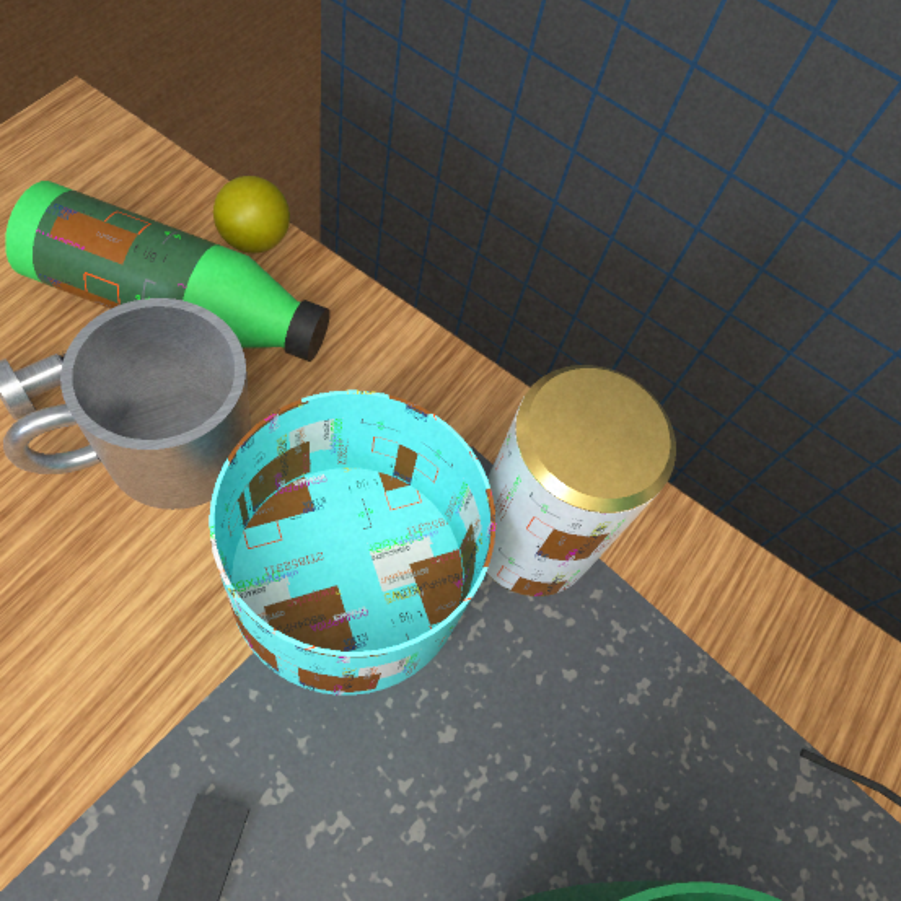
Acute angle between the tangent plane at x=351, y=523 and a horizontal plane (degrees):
0
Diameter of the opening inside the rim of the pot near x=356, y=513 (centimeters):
11
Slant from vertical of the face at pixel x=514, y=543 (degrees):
0
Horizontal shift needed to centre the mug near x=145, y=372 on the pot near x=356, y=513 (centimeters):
11
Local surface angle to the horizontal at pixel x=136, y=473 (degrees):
88
